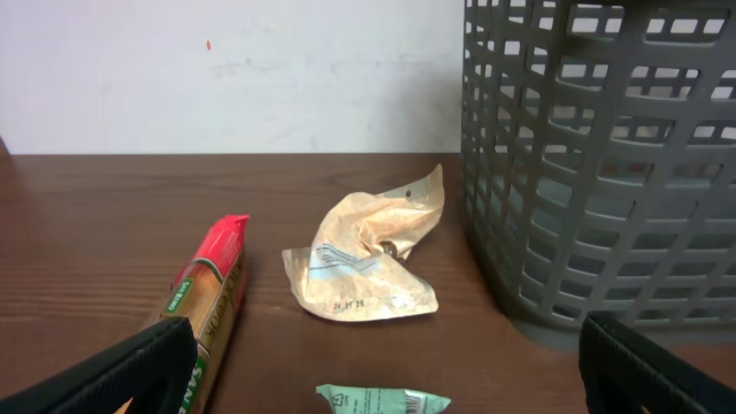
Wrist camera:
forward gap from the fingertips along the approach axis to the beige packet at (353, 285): 17.2 centimeters
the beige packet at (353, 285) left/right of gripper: left
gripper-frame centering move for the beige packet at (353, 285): left by 1.3 centimeters, then down by 11.7 centimeters
